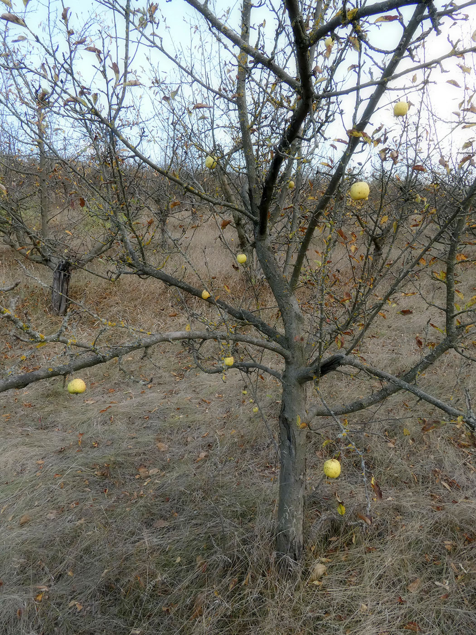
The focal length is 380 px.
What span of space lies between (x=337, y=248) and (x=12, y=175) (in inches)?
260

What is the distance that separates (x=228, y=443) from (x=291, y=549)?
5.24ft

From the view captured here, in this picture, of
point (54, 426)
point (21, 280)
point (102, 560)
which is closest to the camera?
point (102, 560)

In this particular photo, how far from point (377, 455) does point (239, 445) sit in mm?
1278

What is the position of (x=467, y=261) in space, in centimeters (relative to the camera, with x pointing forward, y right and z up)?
(175, 105, 26)

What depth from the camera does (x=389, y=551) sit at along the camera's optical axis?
239 cm

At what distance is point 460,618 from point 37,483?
3239 millimetres

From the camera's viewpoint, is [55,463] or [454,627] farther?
[55,463]

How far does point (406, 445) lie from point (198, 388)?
8.36 feet

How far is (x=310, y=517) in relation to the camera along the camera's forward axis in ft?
8.93

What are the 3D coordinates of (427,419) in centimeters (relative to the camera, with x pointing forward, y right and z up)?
(381, 189, -102)

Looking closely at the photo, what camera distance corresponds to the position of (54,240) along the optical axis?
4.12 m

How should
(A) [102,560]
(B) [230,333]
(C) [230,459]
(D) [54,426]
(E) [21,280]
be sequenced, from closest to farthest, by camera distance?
(B) [230,333] → (A) [102,560] → (C) [230,459] → (D) [54,426] → (E) [21,280]

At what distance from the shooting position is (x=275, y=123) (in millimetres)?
3068

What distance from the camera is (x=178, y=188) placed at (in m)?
6.38

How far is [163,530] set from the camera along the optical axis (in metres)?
2.78

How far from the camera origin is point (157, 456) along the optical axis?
372 centimetres

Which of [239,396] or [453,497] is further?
[239,396]

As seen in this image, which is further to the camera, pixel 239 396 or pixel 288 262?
pixel 239 396

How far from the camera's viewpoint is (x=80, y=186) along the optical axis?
390 cm

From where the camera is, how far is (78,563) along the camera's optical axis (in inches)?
102

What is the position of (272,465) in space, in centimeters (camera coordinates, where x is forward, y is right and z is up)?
(348, 32, -134)

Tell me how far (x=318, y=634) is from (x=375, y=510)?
96cm
